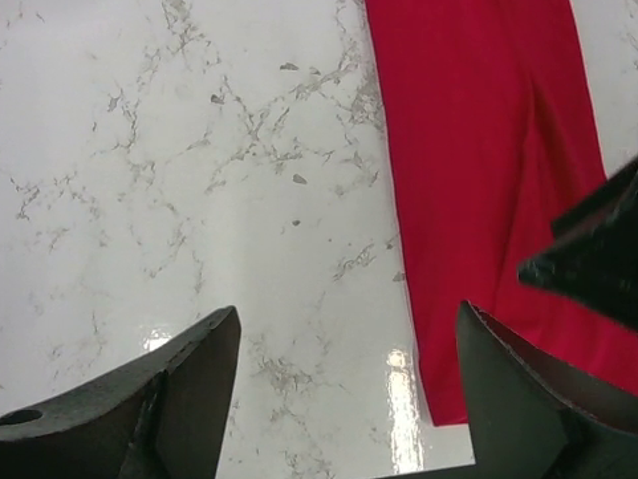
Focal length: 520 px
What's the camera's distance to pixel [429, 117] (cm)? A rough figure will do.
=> The camera sees pixel [429, 117] at a depth of 41 cm.
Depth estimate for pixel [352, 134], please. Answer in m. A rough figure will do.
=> Pixel [352, 134] sits 0.40 m from the camera.
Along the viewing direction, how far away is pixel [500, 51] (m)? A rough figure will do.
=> Pixel [500, 51] has a depth from the camera of 0.43 m.
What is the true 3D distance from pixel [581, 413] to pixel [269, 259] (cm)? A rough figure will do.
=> A string stretched from pixel [581, 413] to pixel [269, 259] would measure 31 cm.
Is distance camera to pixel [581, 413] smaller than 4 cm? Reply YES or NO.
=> NO
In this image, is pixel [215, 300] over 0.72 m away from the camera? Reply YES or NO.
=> NO
